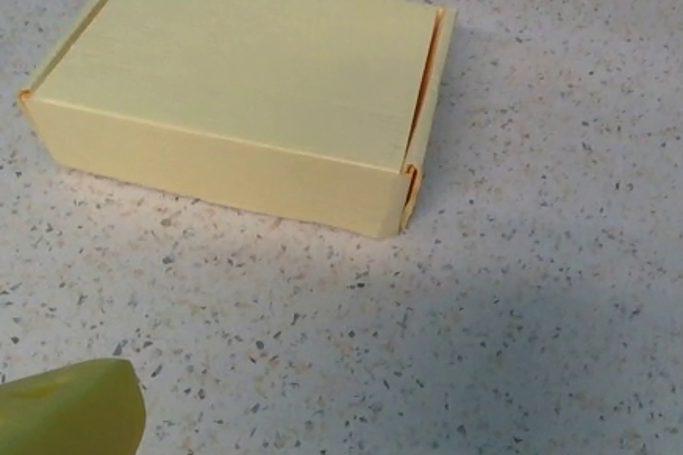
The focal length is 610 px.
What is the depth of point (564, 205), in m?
0.278
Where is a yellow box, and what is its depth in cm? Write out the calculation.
Location: (236, 86)
Endpoints: (57, 48), (430, 127)
Apparent size = sqrt((430 - 57)^2 + (127 - 48)^2) = 381 px
True size ≈ 15.0 cm
Distance from the camera = focal length * true size / apparent size = 610 * 15.0 / 381 = 24.0 cm
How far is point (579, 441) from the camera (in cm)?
21.5
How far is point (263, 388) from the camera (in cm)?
21.1
